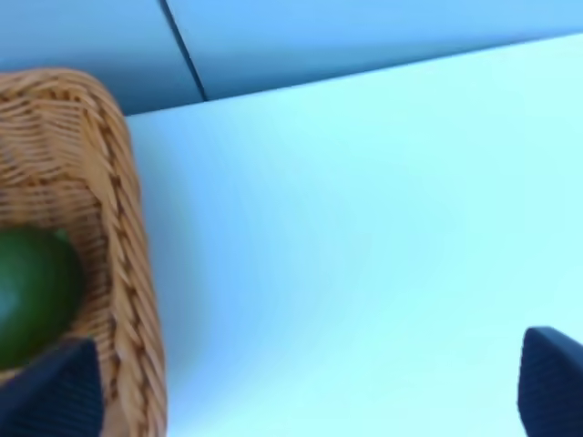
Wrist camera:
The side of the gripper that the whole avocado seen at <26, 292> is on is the left.
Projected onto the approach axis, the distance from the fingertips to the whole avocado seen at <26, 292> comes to 13.6 cm.
